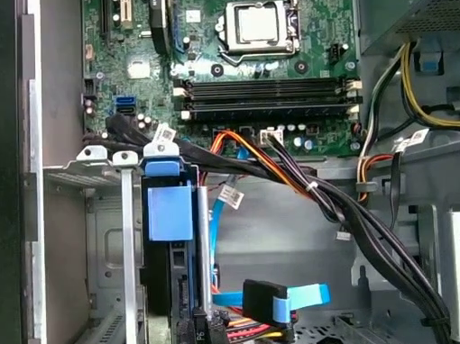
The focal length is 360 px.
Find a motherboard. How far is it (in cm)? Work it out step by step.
Location: (200, 54)
Opposite edges: (84, 65), (357, 65)
Size in the image = 357 - 84 = 273 px
Real size ≈ 24.3 cm
Depth = focal length · real size / size in the image = 360 · 24.3 / 273 = 32.0 cm
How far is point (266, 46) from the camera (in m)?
0.313
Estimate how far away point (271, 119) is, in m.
0.308
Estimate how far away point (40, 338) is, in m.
0.162
